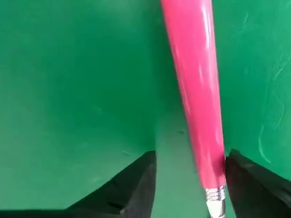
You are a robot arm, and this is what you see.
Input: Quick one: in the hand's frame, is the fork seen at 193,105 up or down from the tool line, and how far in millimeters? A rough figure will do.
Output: Move 31 mm up.
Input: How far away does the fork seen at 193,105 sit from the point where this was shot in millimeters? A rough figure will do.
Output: Approximately 89 mm.
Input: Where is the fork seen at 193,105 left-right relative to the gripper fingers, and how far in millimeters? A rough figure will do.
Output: 3 mm to the left, more or less.
